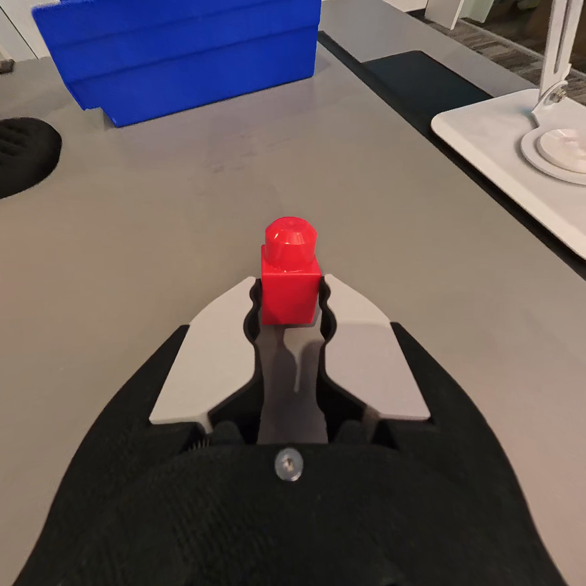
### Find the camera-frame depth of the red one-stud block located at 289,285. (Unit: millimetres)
From the viewpoint of this photo, the red one-stud block located at 289,285 is 131mm away.

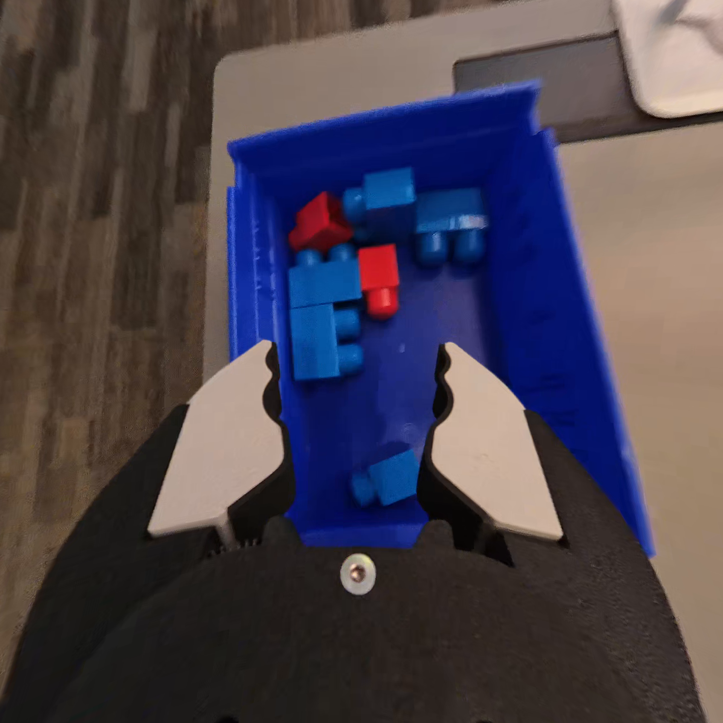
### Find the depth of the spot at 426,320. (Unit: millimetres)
From the viewpoint of this photo, the spot at 426,320 is 280mm away.

